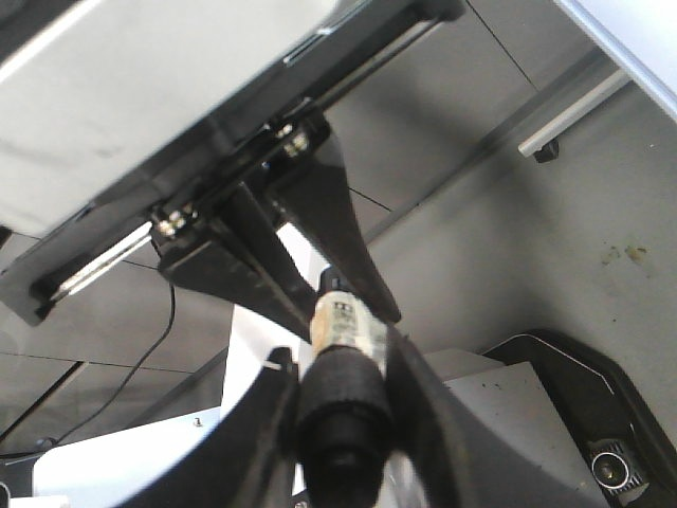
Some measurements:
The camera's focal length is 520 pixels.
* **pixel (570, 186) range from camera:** 104.4 cm
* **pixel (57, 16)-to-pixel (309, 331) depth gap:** 11.7 cm
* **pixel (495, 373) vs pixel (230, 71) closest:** pixel (230, 71)
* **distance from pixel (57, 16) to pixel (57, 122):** 1.4 cm
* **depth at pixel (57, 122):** 7.1 cm
